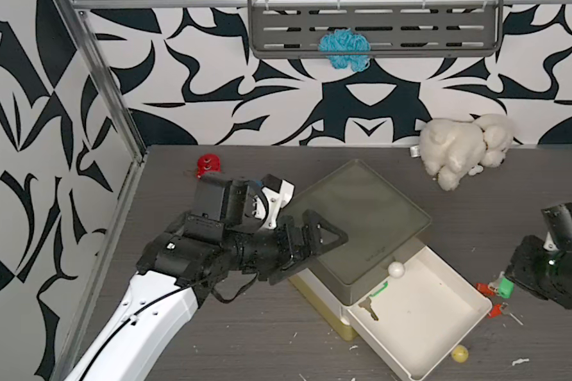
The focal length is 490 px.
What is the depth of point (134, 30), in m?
1.024
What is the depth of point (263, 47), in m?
0.956
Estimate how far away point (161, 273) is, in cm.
51.6
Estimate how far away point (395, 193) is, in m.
0.871
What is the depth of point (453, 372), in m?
0.878
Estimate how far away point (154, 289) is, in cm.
50.0
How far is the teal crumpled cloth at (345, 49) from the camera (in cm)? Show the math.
Actual size ≈ 10.0 cm
Edges: (319, 49), (371, 49)
Apparent size = 371 - 319 = 52 px
Distance = focal length · actual size / apparent size = 490 · 10.0 / 52 = 94.2 cm
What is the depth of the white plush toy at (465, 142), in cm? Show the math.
Actual size ≈ 23.0 cm
Edges: (423, 165), (507, 119)
Apparent size = √((507 - 423)² + (165 - 119)²) = 96 px
Distance = focal length · actual size / apparent size = 490 · 23.0 / 96 = 117.4 cm
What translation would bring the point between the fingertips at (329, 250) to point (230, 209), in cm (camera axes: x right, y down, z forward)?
-11.5, -6.6, -14.1
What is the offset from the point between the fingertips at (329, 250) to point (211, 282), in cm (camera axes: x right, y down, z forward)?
-12.5, 1.6, -18.5
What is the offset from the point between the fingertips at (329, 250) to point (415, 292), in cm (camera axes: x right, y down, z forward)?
15.3, 9.4, 15.9
